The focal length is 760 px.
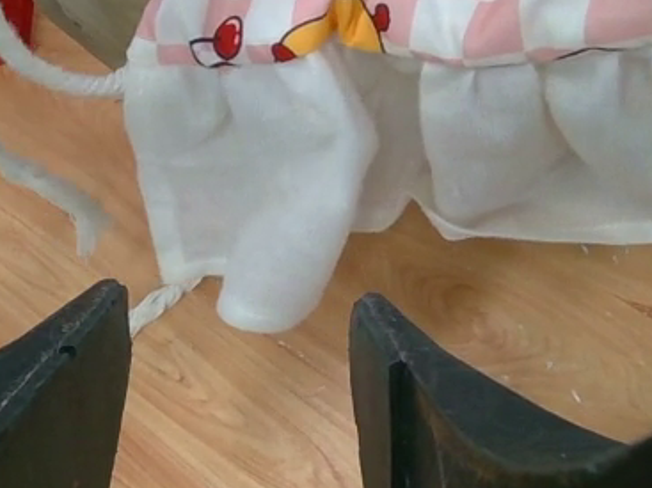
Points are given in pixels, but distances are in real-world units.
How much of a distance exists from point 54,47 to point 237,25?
0.239m

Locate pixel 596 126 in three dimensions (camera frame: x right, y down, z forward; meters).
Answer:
(0.065, -0.029, 0.189)

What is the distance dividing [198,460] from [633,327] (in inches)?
7.06

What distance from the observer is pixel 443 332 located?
0.303 meters

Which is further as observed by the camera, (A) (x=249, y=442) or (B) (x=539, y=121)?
(A) (x=249, y=442)

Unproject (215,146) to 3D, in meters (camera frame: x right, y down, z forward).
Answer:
(-0.035, -0.031, 0.235)

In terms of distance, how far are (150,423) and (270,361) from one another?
0.062 meters

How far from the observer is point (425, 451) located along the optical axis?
7.9 cm

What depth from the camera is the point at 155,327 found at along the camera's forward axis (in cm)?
34.5

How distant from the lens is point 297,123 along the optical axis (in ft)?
0.720

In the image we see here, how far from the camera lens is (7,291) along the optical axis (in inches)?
14.83

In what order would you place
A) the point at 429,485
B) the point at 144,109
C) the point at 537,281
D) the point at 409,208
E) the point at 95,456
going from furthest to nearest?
the point at 409,208
the point at 537,281
the point at 144,109
the point at 95,456
the point at 429,485

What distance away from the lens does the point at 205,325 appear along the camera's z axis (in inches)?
13.27

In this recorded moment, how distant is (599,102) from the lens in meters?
0.184

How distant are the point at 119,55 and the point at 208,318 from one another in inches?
4.97

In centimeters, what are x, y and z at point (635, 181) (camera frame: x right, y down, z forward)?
(7.8, -1.6, 19.8)

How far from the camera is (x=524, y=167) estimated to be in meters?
0.213

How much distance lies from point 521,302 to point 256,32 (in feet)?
0.499

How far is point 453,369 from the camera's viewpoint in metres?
0.101

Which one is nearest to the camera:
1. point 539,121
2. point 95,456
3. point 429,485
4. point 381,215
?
point 429,485

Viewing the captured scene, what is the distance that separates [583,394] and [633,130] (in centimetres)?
12.8

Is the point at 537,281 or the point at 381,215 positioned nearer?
the point at 381,215

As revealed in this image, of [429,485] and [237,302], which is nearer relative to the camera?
[429,485]
